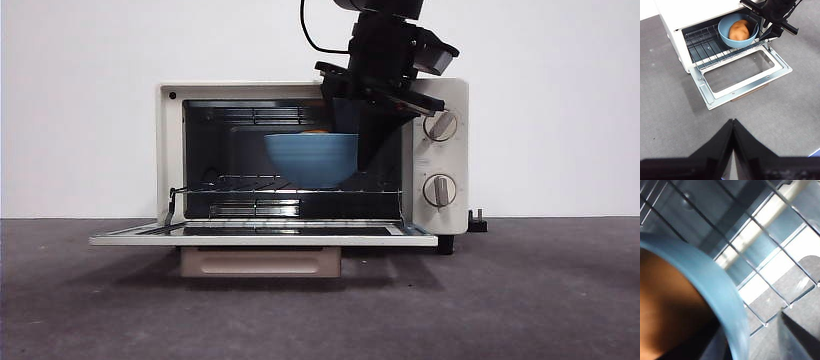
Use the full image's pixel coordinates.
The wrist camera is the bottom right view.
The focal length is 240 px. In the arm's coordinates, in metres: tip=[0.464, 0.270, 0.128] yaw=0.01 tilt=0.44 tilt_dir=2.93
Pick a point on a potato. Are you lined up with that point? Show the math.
Potato: pixel (649, 304)
Going straight down, the gripper lands at: (754, 317)
Gap right in the image: about -0.035 m
Gap up in the image: about 0.016 m
Image right, in the arm's axes = (cos(yaw), sin(yaw)) = (cos(0.01), sin(0.01)) = (1.000, 0.010)
Image up, in the arm's axes = (-sin(yaw), cos(yaw)) = (-0.010, 1.000)
Move = gap right * image right + gap up * image up = -0.035 * (1.000, 0.010) + 0.016 * (-0.010, 1.000) = (-0.035, 0.016) m
Target = tip + move = (0.464, 0.270) + (-0.035, 0.016) = (0.429, 0.286) m
Length of the move = sqrt((-0.035)^2 + 0.016^2) = 0.038 m
Lined up (within 0.02 m)? 0.038 >= 0.02, so no
